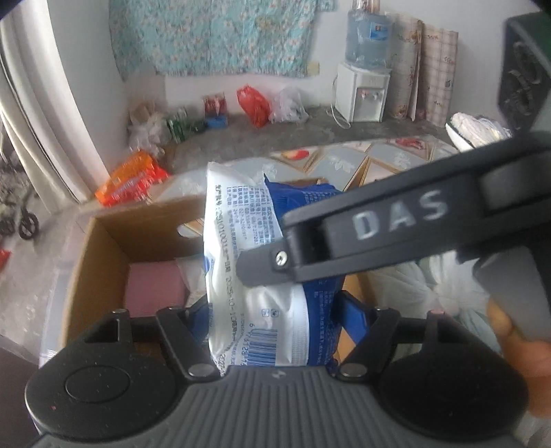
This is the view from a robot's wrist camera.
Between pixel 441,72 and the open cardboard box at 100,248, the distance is 2.02m.
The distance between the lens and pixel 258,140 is 1.43m.
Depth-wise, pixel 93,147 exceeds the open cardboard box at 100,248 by 0.78m.
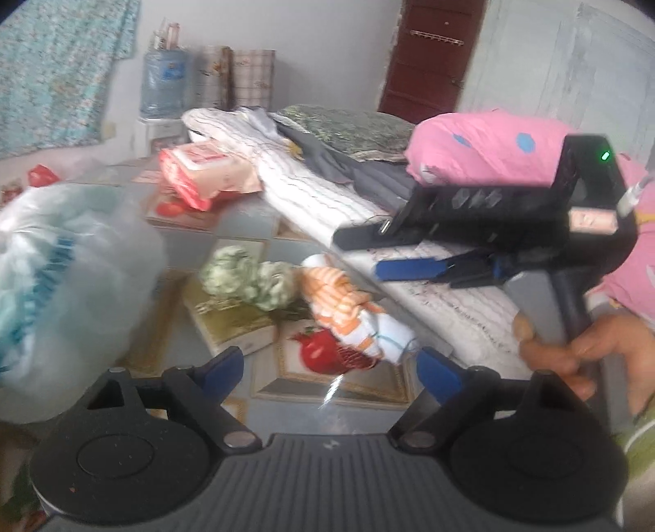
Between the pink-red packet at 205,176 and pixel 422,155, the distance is 0.42m.
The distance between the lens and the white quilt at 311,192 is 0.39m.
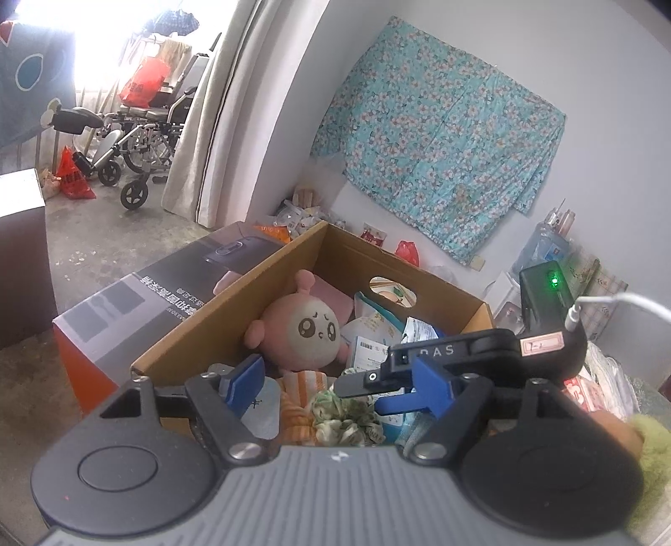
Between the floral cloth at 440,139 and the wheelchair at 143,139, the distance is 1.64m.
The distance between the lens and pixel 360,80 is 1.64m.
